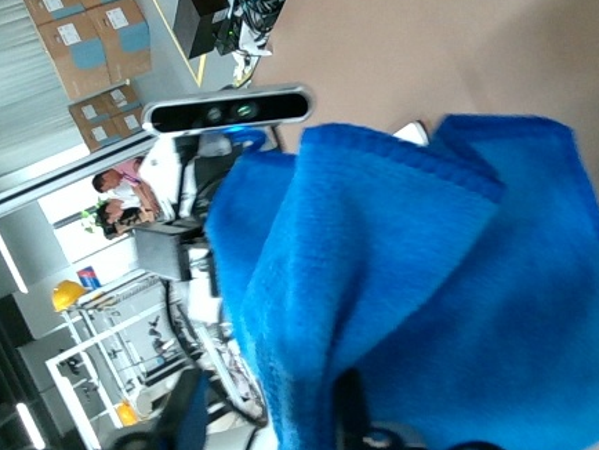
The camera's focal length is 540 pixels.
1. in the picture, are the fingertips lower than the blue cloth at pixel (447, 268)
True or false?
true
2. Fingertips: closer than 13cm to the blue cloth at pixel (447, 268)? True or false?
true
